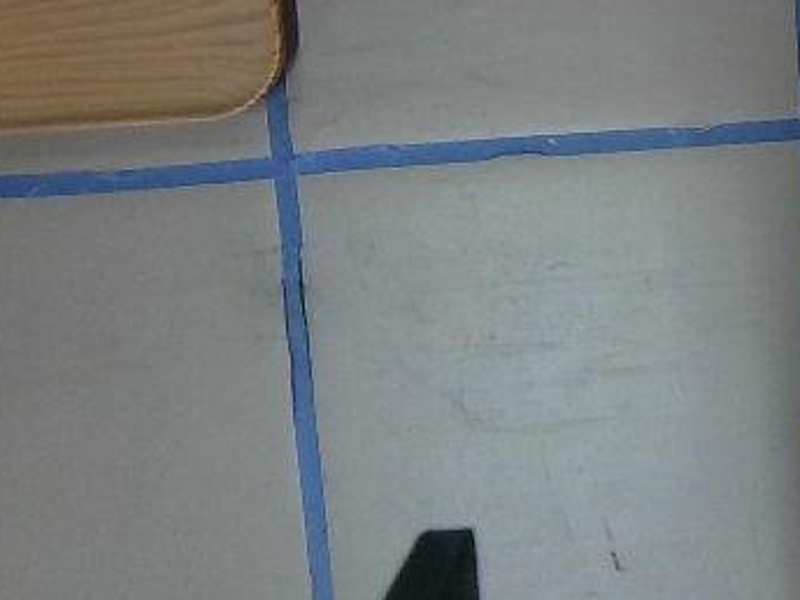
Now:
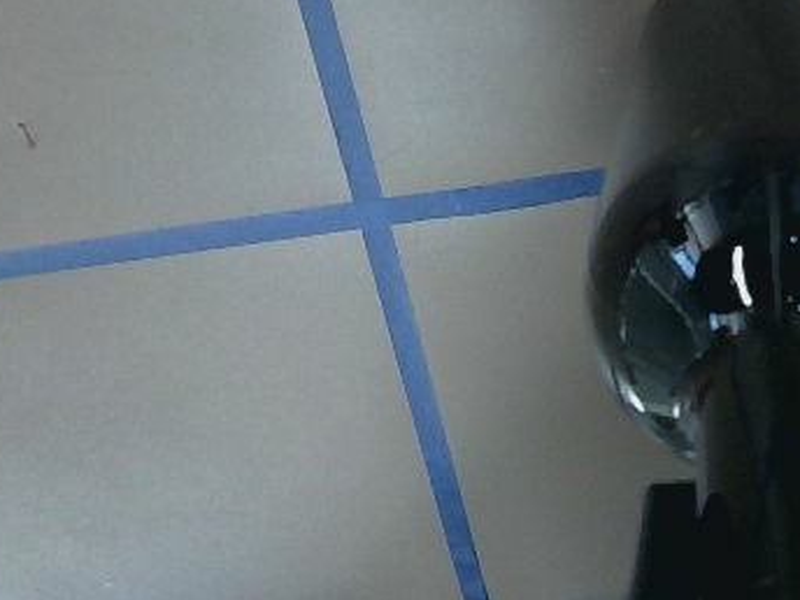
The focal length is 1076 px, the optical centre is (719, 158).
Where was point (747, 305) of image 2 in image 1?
out of view
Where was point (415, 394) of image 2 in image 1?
out of view
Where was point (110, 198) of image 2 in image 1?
out of view
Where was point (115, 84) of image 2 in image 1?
[687, 531]
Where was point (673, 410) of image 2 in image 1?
out of view
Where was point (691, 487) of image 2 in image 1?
out of view
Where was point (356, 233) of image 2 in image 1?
out of view
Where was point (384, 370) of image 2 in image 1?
out of view
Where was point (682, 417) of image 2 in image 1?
out of view
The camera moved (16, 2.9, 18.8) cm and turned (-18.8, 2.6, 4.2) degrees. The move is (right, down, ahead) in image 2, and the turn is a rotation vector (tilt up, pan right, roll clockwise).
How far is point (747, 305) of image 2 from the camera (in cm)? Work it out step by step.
In image 1: out of view, so can't triangulate
Depth by eye ≈ 18.3 cm
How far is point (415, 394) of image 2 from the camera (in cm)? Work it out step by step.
In image 1: out of view, so can't triangulate
Depth by eye ≈ 39.0 cm
